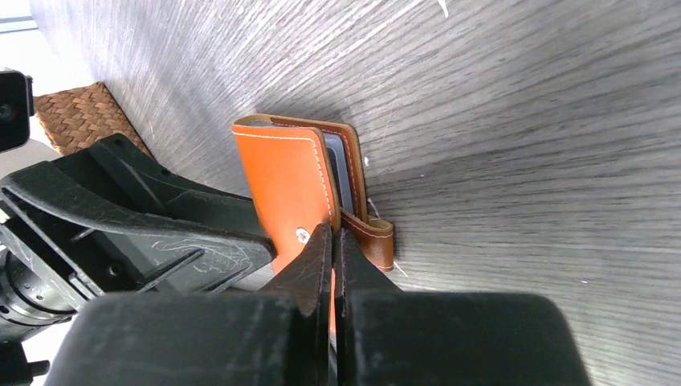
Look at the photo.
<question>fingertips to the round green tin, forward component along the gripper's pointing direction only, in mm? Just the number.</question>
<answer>No round green tin in this image.</answer>
<question>Left/right offset of the snap-tab strap near 376,234 with respect to the end effector, in mm? Just the number. Count right as positive.</question>
<answer>17</answer>
<question>Give a pixel on the pale grey-blue credit card, and its distance along the optical axis in mm.</question>
<answer>342,173, 141 millimeters</answer>
